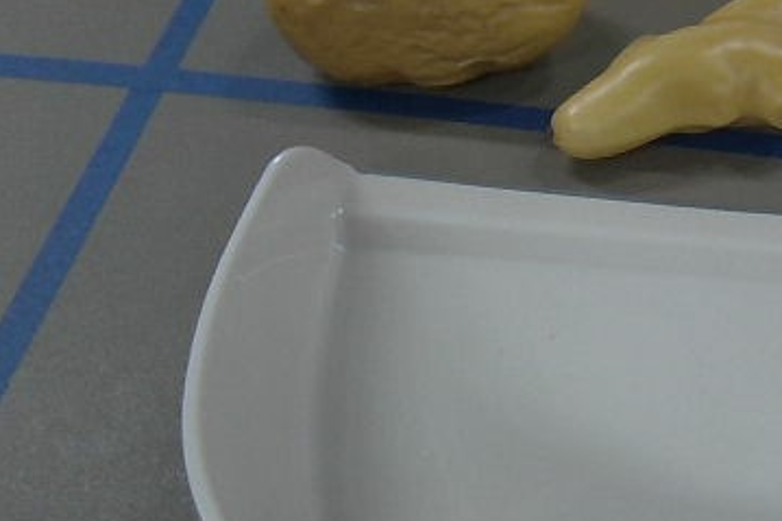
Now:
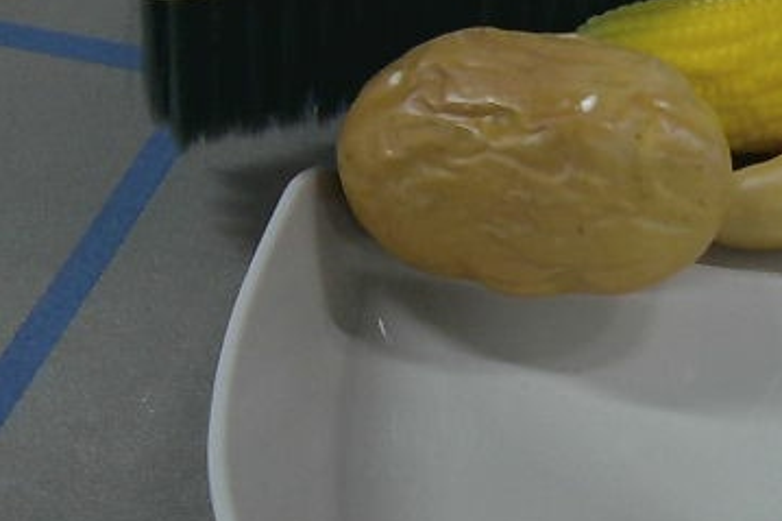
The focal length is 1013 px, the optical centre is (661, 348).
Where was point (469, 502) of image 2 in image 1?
[436, 460]
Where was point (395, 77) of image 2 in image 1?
moved
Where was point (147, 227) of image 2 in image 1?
[104, 231]
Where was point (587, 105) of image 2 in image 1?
moved
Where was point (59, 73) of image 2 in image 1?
[5, 91]
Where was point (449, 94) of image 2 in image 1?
moved
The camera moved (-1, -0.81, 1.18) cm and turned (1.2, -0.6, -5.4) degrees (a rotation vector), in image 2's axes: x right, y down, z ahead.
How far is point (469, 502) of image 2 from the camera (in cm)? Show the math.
Same point in image 1: (436, 460)
Lens distortion: small
With the camera's turn undone = (436, 460) rotated by (-1.2, 0.6, 5.4) degrees = (436, 460)
Shift in y = 460 - 502 = -42 px
Pixels from centre = 460 - 348 = 112 px
Depth = (focal length × move down - pixels from centre × move ahead) / shift = (1013 × (-0.81) - 112 × 1.18) / (-42) = (-820.53 - 132.16) / (-42) = -952.69 / (-42) = 22.7 cm
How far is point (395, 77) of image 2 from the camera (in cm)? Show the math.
Same point in image 1: it moved, so can't triangulate
Depth by eye ≈ 22.7 cm
